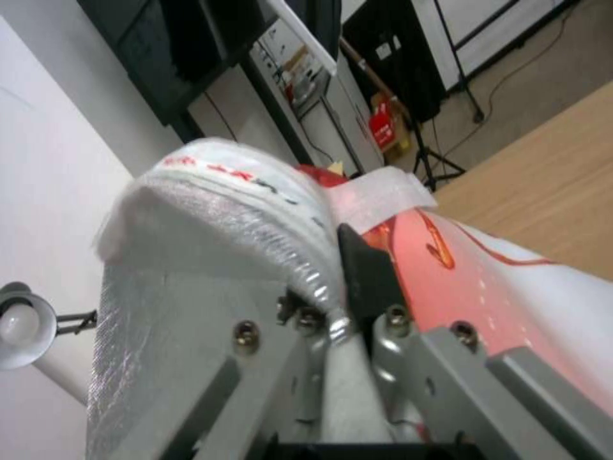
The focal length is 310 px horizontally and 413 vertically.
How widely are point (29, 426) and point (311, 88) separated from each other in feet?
5.237

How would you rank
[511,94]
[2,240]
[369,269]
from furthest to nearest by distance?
[511,94], [2,240], [369,269]

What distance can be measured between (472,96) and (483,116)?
16.6cm

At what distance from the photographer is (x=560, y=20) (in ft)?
6.945

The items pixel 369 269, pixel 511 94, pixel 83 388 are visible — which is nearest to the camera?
pixel 369 269

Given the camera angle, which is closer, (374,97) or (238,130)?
(238,130)

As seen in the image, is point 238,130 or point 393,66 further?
point 393,66

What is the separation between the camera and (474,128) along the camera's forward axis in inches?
79.93

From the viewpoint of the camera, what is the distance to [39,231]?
86.8cm

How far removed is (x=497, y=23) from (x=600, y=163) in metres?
2.349

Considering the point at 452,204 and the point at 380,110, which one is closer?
the point at 452,204

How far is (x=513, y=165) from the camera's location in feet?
1.666

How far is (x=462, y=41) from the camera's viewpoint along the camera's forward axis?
210.4 cm

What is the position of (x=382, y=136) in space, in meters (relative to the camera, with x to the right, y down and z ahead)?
(0.556, -0.538, 2.321)

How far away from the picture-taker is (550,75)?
6.028 feet

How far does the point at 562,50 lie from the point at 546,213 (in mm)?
2117

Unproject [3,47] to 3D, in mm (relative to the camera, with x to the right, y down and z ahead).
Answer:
(-644, -293, 649)

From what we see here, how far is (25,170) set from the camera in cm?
78.1

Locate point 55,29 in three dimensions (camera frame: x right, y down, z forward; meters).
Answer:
(-0.578, -0.347, 0.698)

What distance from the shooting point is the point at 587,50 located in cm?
174.9

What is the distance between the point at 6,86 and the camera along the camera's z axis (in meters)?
0.689

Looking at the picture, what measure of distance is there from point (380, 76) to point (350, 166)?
102.1 centimetres

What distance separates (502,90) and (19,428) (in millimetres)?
2822
